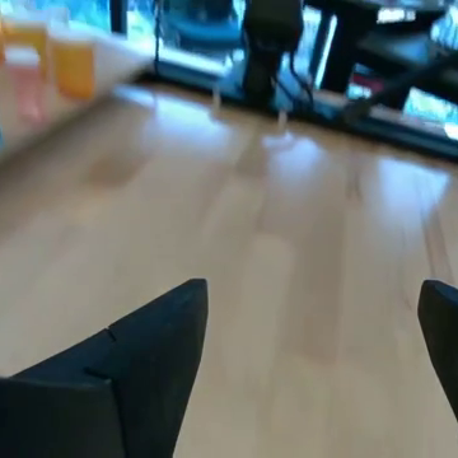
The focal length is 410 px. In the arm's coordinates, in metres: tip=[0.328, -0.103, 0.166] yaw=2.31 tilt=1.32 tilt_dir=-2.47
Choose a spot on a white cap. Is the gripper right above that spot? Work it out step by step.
White cap: pixel (22, 55)
Where the gripper would land: below the image
Gap right in the image ≈ -0.233 m
Gap up in the image ≈ 0.318 m
Image right, in the arm's axes = (cos(yaw), sin(yaw)) = (cos(2.31), sin(2.31)) = (-0.674, 0.739)
Image up, in the arm's axes = (-sin(yaw), cos(yaw)) = (-0.739, -0.674)
Move = gap right × image right + gap up × image up = -0.233 × (-0.674, 0.739) + 0.318 × (-0.739, -0.674) = (-0.078, -0.387) m
Goal = tip + move = (0.328, -0.103) + (-0.078, -0.387) = (0.250, -0.490) m
Length of the move = √((-0.078)² + (-0.387)²) = 0.395 m
Lined up (within 0.02 m)? 0.395 ≥ 0.02, so no
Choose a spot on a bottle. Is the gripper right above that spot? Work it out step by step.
Bottle: pixel (73, 42)
Where the gripper would land: below the image
Gap right in the image ≈ -0.211 m
Gap up in the image ≈ 0.378 m
Image right, in the arm's axes = (cos(yaw), sin(yaw)) = (cos(2.31), sin(2.31)) = (-0.674, 0.739)
Image up, in the arm's axes = (-sin(yaw), cos(yaw)) = (-0.739, -0.674)
Move = gap right × image right + gap up × image up = -0.211 × (-0.674, 0.739) + 0.378 × (-0.739, -0.674) = (-0.137, -0.411) m
Goal = tip + move = (0.328, -0.103) + (-0.137, -0.411) = (0.191, -0.514) m
Length of the move = √((-0.137)² + (-0.411)²) = 0.433 m
Lined up (within 0.02 m)? 0.433 ≥ 0.02, so no
